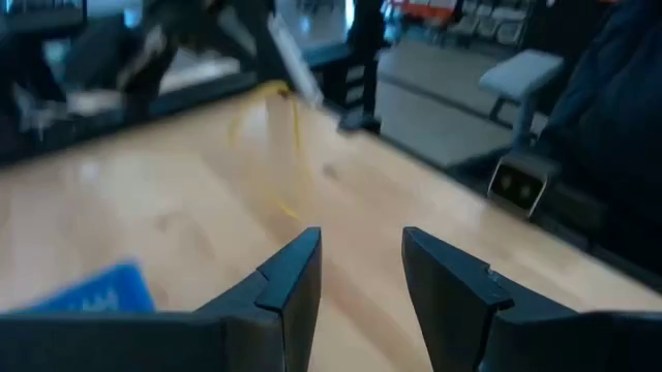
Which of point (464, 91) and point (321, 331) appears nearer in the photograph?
point (321, 331)

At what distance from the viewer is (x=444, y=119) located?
2115 millimetres

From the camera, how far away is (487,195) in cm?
31.8

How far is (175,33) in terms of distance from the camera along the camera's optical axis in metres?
0.21

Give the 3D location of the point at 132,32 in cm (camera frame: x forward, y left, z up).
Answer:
(20.8, 12.6, 9.8)

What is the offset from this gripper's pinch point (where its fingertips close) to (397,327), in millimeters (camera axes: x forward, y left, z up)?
(119, -34, -75)

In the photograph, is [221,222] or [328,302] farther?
[221,222]

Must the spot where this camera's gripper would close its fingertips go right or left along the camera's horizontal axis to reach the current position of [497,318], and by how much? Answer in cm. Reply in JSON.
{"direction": "right", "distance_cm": 1.9}

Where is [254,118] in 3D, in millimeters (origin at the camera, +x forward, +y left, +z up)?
(476, 112, 101)

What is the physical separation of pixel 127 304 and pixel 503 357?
0.739 feet

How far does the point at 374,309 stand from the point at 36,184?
0.39 meters

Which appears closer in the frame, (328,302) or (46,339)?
(46,339)

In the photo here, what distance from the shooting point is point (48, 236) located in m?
0.31

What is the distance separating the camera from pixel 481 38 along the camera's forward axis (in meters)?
3.01

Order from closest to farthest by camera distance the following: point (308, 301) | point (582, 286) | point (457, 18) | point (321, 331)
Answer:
point (308, 301) < point (321, 331) < point (582, 286) < point (457, 18)

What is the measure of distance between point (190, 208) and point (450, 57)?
10.488 ft

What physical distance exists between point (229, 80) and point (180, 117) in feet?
0.37

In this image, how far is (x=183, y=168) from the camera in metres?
0.38

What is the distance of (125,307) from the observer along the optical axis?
0.693 ft

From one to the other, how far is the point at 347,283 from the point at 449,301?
0.19m

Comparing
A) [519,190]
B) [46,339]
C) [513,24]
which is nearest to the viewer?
[46,339]

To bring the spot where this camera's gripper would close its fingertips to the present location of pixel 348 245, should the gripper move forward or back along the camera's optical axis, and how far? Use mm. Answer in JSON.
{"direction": "forward", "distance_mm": 178}

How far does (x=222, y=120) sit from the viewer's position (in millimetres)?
472

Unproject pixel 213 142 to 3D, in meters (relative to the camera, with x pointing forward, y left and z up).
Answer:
(0.428, 0.153, 0.060)

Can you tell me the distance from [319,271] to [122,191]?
0.34m

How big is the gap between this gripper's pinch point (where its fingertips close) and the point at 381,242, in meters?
0.18

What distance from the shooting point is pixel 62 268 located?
0.907 ft
